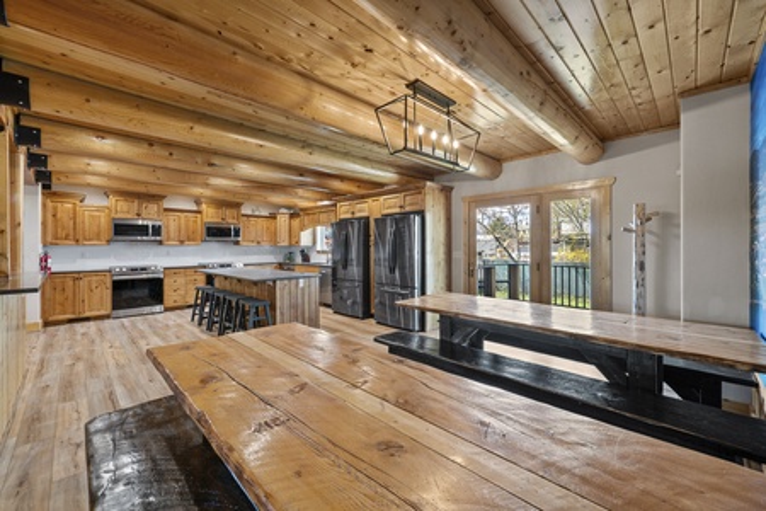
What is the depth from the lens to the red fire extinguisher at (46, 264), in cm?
487.5
